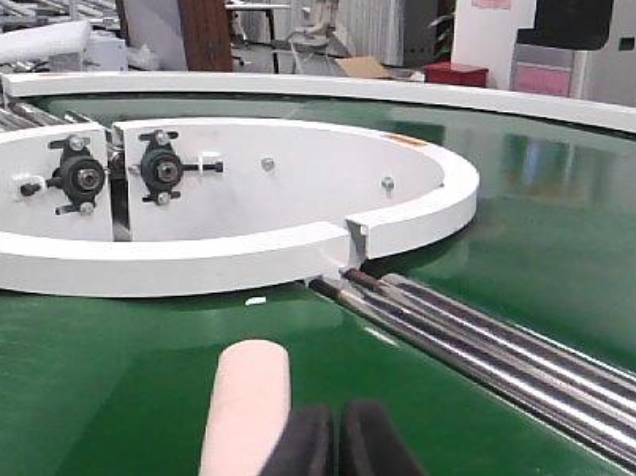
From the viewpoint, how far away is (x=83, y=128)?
1.058 meters

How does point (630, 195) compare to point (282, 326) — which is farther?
point (630, 195)

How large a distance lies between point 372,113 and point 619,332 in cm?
97.8

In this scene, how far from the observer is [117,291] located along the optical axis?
2.005 ft

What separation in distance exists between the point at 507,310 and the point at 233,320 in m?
0.222

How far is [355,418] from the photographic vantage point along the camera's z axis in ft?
0.373

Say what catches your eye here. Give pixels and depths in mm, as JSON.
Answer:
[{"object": "broom", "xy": [244, 418], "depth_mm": 358}]

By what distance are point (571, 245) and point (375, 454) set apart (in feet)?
2.383

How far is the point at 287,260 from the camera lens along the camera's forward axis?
0.642 meters

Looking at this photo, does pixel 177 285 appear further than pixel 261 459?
Yes

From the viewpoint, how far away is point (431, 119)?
1451 mm

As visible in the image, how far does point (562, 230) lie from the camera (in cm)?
83.2

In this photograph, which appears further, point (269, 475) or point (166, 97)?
point (166, 97)

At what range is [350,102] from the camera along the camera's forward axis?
1619 millimetres

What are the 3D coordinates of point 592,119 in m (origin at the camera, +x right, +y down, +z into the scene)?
(0.492, -0.212, 1.403)

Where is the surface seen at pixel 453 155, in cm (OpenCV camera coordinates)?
(16.9, -10.2, 97.2)

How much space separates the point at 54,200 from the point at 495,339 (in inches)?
26.42

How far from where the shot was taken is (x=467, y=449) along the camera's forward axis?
0.439 meters
